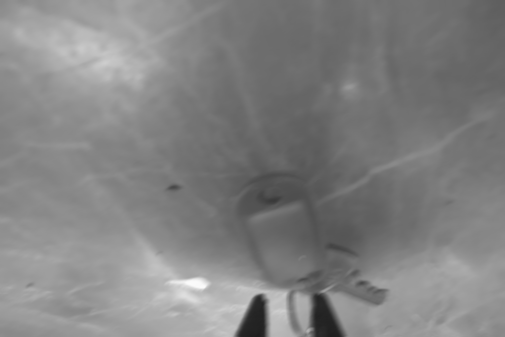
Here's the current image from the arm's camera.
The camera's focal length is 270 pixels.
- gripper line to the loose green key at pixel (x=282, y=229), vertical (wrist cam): 0.04 metres up
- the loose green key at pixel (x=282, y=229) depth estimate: 0.08 metres
